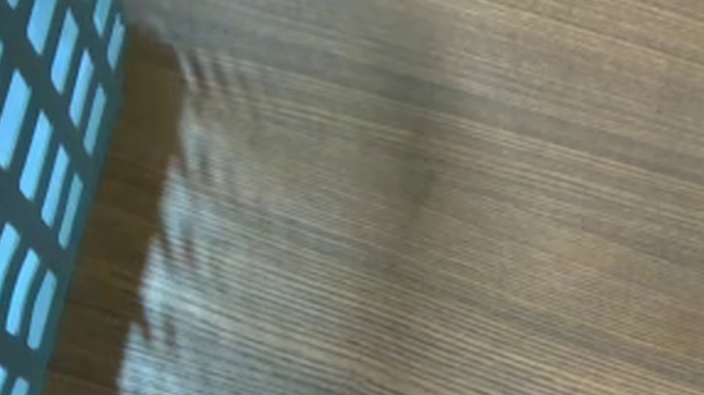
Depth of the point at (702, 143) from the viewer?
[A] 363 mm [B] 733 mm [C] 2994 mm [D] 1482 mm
A

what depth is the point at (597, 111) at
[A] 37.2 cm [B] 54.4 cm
A

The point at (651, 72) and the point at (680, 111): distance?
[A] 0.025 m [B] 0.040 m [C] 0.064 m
A

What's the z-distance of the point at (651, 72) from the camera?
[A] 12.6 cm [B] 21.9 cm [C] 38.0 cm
C

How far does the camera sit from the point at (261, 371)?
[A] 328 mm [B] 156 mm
A

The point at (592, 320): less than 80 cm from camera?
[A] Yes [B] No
A

